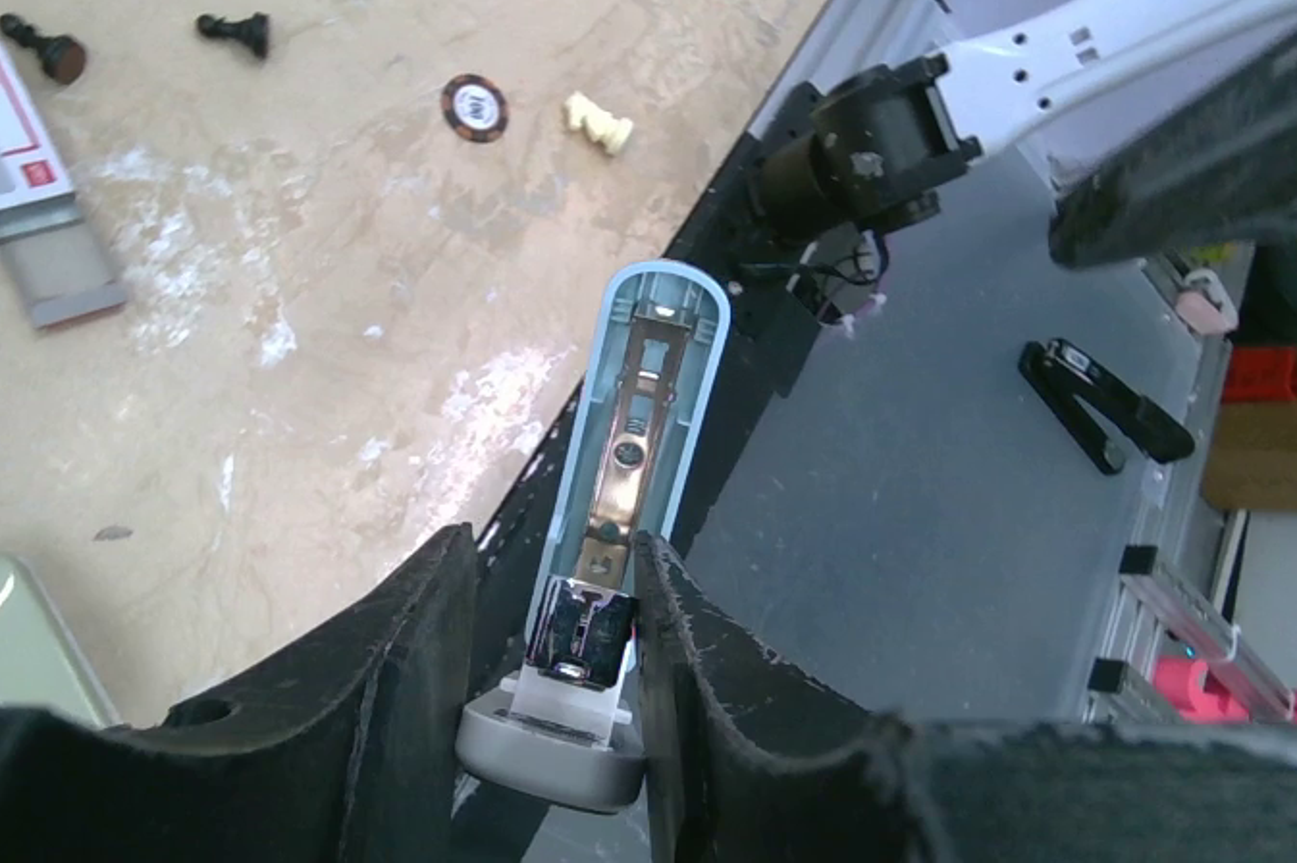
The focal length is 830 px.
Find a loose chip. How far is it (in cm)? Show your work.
Location: (475, 106)
Edge pixels: (442, 108), (507, 108)
Span in pixels = 507 - 442 = 65 px
Real span: about 3.8 cm
Depth = focal length * real span / span in pixels = 830 * 3.8 / 65 = 48.5 cm
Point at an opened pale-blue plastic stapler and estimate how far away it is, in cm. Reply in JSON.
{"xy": [658, 382], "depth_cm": 18.8}
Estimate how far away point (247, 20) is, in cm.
39.9
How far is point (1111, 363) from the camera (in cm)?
76.5
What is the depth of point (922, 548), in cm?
60.0
